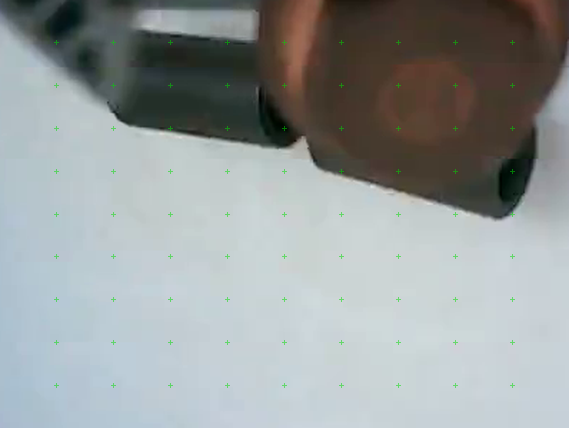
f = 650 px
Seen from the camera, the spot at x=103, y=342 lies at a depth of 197 millimetres.
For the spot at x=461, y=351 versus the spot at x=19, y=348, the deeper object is the spot at x=461, y=351.
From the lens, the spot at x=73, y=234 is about 201 millimetres away.
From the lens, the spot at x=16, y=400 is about 179 millimetres away.
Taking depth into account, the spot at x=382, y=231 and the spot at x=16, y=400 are 147 millimetres apart.
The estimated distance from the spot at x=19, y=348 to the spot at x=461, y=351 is 168 millimetres.
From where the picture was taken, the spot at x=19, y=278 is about 189 millimetres away.
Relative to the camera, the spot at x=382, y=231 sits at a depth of 261 millimetres.
